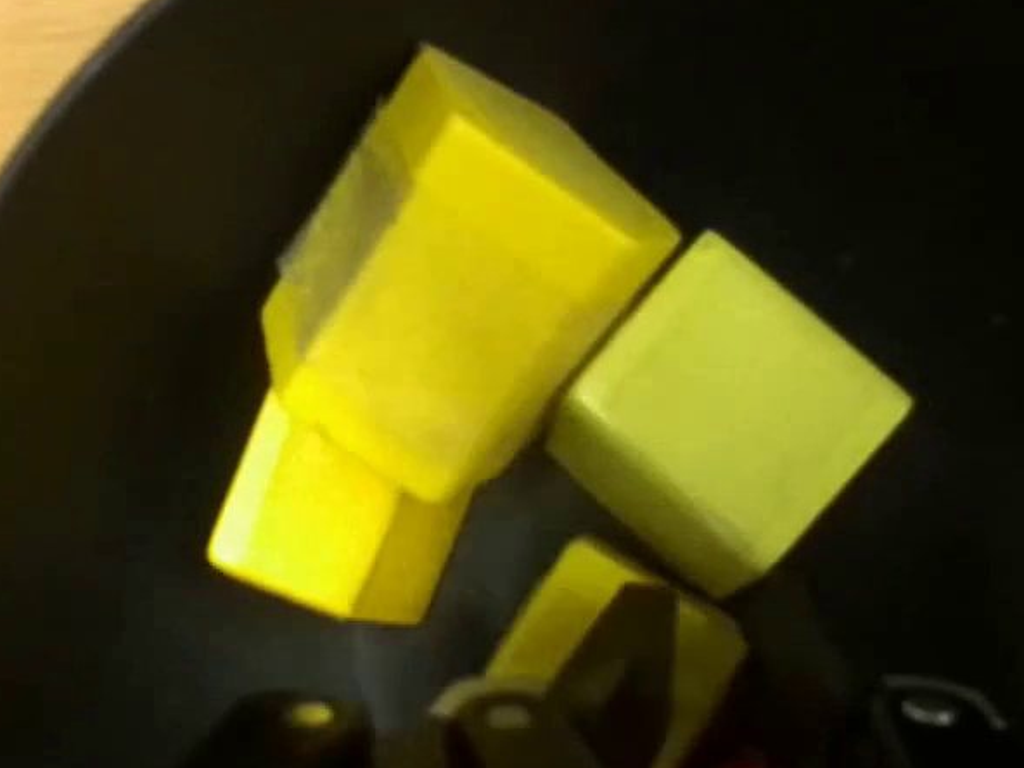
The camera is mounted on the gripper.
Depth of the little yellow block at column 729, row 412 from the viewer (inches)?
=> Close to 6.0 inches.
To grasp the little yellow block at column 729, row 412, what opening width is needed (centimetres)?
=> 3.3 centimetres, roughly.
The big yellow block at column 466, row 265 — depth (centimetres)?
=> 13.8 centimetres or so.
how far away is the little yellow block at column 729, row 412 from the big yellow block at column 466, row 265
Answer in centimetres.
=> They're about 3.7 centimetres apart.
